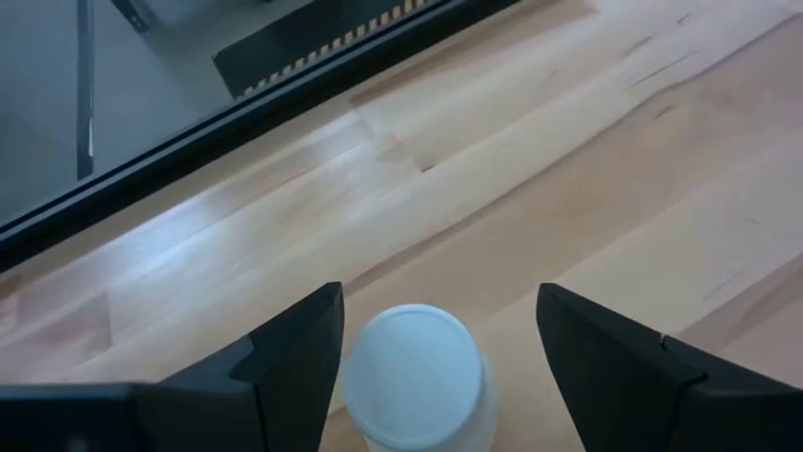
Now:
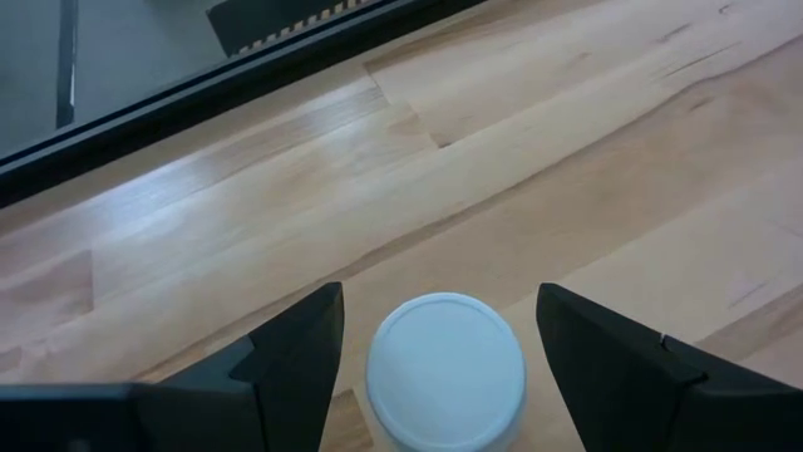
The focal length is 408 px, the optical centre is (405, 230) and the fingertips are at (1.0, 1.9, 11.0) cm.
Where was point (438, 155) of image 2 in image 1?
[423, 177]
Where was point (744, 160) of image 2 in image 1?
[712, 159]
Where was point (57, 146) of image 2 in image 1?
[77, 197]
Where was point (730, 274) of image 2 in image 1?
[705, 267]
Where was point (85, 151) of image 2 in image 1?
[105, 198]
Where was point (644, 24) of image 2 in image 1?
[608, 40]
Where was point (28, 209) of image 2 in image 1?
[52, 257]
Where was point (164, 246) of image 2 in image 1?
[177, 281]
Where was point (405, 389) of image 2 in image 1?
[375, 393]
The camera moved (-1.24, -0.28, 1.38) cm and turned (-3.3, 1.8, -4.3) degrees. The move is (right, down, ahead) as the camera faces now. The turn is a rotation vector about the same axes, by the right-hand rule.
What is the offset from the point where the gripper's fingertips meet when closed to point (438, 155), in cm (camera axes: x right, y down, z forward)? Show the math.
Same point in image 1: (423, 177)
Lens distortion: small
Without the rotation = (423, 177) rotated by (3.3, -1.8, 4.3) degrees = (415, 154)
Parallax in x = 415 − 438 = -23 px
Pixels from centre = 415 − 405 = 10 px
Depth = (focal length × move right − pixels from centre × move ahead) ÷ parallax = (408 × (-1.24) − 10 × 1.38) ÷ (-23) = (-505.92 − 13.8) ÷ (-23) = -519.72 ÷ (-23) = 22.6 cm
Right of the camera = (x − centre x) × depth ÷ focal length = (438 − 405) × 22.6 ÷ 408 = 1.8 cm
Down from the camera = (y − centre y) × depth ÷ focal length = (155 − 230) × 22.6 ÷ 408 = -4.2 cm
From the fingertips = (right, down, depth) − fingertips = (1.8, -4.2, 22.6) − (1.0, 1.9, 11.0) = (0.8, -6.1, 11.6) cm
If I closed now, would that point be between the fingertips? no
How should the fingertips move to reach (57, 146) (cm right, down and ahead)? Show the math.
Same point in image 1: (77, 197)
Lens distortion: small
Without the rotation = (77, 197) rotated by (3.3, -1.8, 4.3) degrees = (57, 146)
Parallax in x = 57 − 57 = 0 px, too small to triangulate
Depth ≈ 22.9 cm
Right of the camera ≈ -19.8 cm
Down from the camera ≈ -4.8 cm
From the fingertips = (right, down, depth) − fingertips = (-19.8, -4.8, 22.9) − (1.0, 1.9, 11.0) = (-20.8, -6.7, 11.9) cm
If I closed now, would that point be between the fingertips? no
